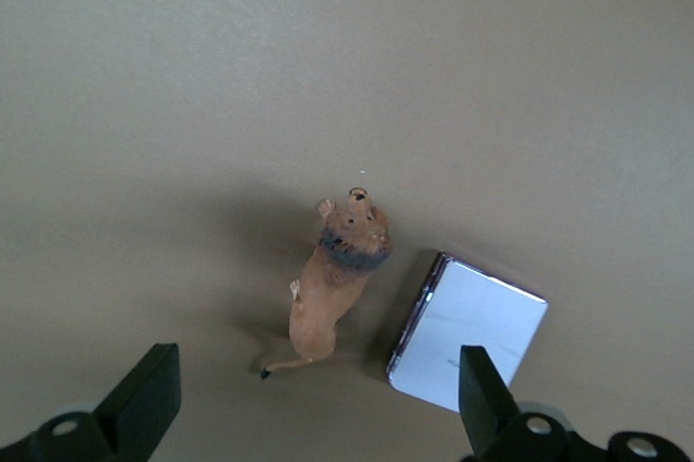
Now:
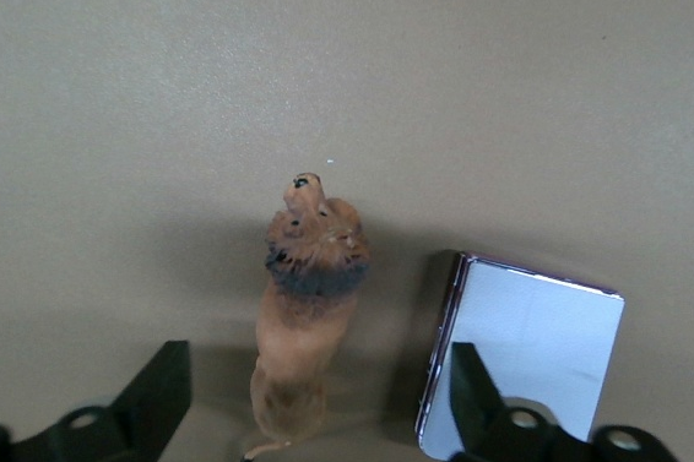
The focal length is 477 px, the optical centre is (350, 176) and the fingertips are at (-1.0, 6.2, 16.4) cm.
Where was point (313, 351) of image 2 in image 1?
[340, 303]
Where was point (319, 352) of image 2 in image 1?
[343, 304]
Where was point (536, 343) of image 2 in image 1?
[481, 324]
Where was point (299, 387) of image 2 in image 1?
[327, 325]
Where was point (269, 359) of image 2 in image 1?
[308, 304]
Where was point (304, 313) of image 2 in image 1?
[342, 277]
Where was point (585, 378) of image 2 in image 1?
[510, 353]
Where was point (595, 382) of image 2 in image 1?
[516, 358]
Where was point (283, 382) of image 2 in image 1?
[317, 321]
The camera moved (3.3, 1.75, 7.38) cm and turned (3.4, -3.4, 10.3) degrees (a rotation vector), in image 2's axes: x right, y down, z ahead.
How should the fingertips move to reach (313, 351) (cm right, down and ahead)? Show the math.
Same point in image 1: (340, 303)
Lens distortion: small
Corrected for the turn = (340, 303) rotated by (-3.4, 3.4, -10.3) degrees = (394, 331)
Disparity in x = 394 - 313 = 81 px
Pixels from centre = 394 - 350 = 44 px
Depth = (focal length * move right - pixels from centre * move ahead) / disparity = (477 * 3.3 - 44 * 7.38) / 81 = (1574.1 - 324.72) / 81 = 1249.38 / 81 = 15.4 cm
Right of the camera = (x - centre x) * depth / focal length = (313 - 350) * 15.4 / 477 = -1.2 cm
Down from the camera = (y - centre y) * depth / focal length = (351 - 176) * 15.4 / 477 = 5.6 cm
From the fingertips = (right, down, depth) - fingertips = (-1.2, 5.6, 15.4) - (-1.0, 6.2, 16.4) = (-0.2, -0.6, -1.0) cm
Between the fingers? yes
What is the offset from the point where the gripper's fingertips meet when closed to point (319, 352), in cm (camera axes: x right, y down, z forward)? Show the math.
Same point in image 1: (343, 304)
Lens distortion: small
Corrected for the turn = (343, 304) rotated by (-3.4, 3.4, -10.3) degrees = (397, 332)
Disparity in x = 397 - 319 = 78 px
Pixels from centre = 397 - 350 = 47 px
Depth = (focal length * move right - pixels from centre * move ahead) / disparity = (477 * 3.3 - 47 * 7.38) / 78 = (1574.1 - 346.86) / 78 = 1227.24 / 78 = 15.7 cm
Right of the camera = (x - centre x) * depth / focal length = (319 - 350) * 15.7 / 477 = -1.0 cm
Down from the camera = (y - centre y) * depth / focal length = (352 - 176) * 15.7 / 477 = 5.8 cm
From the fingertips = (right, down, depth) - fingertips = (-1.0, 5.8, 15.7) - (-1.0, 6.2, 16.4) = (0.0, -0.4, -0.7) cm
Between the fingers? yes
